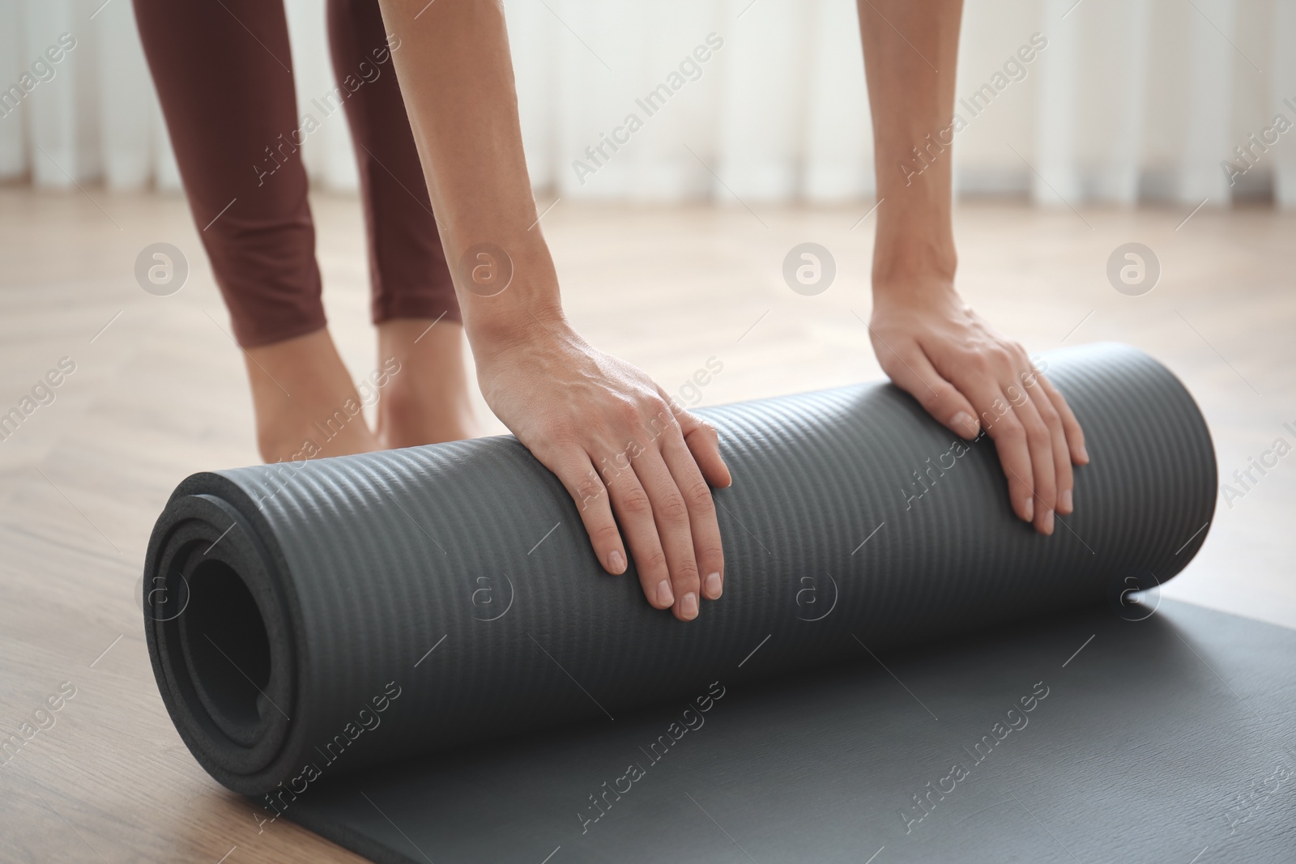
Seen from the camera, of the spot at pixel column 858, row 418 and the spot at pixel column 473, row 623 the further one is the spot at pixel column 858, row 418.
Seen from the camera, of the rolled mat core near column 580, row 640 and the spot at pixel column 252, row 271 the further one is the spot at pixel column 252, row 271.
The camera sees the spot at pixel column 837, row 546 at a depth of 1.176m.
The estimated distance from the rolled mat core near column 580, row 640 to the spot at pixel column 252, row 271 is 0.512m.
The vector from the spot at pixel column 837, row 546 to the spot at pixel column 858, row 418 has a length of 0.105m.
